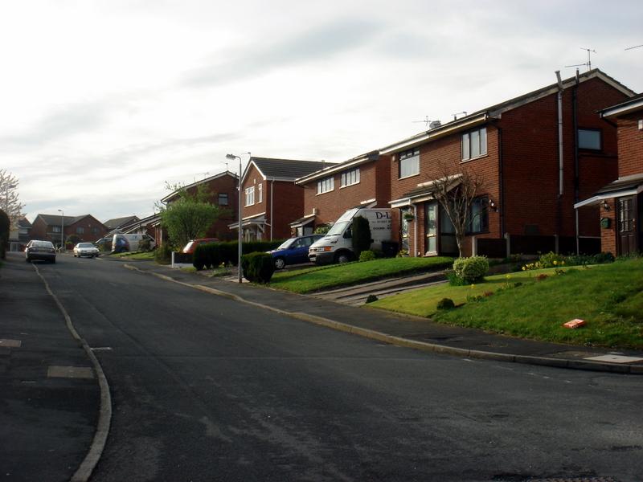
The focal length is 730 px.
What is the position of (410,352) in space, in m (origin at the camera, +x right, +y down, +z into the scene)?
(1.74, 2.18, 14.27)

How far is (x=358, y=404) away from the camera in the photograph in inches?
347

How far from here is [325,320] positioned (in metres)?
19.1

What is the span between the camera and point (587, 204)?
79.0 ft

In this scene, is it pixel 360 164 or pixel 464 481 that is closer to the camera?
pixel 464 481

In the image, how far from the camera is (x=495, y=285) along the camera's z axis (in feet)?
67.6

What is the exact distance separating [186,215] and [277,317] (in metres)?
35.4

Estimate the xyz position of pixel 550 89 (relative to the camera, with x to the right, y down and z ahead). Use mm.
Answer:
(9072, -5990, 28797)

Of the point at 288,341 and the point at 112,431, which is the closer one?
the point at 112,431

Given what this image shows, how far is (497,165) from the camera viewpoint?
91.9ft

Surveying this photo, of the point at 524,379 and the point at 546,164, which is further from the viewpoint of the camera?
the point at 546,164

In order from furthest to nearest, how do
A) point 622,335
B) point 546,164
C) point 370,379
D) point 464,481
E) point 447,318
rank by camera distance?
point 546,164
point 447,318
point 622,335
point 370,379
point 464,481

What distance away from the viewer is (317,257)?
115ft

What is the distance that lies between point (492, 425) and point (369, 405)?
162 cm

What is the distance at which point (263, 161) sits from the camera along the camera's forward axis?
57531 mm

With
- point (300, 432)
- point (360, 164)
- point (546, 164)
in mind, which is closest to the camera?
point (300, 432)

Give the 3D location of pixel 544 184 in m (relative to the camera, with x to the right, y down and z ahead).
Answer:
(8.69, -2.21, 28.38)

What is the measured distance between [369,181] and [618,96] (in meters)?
13.9

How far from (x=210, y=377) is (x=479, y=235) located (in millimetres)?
20058

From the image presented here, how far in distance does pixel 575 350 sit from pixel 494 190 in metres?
15.4

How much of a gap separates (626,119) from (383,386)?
1766 centimetres

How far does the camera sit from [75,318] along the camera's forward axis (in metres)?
18.9

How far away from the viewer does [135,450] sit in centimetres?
687
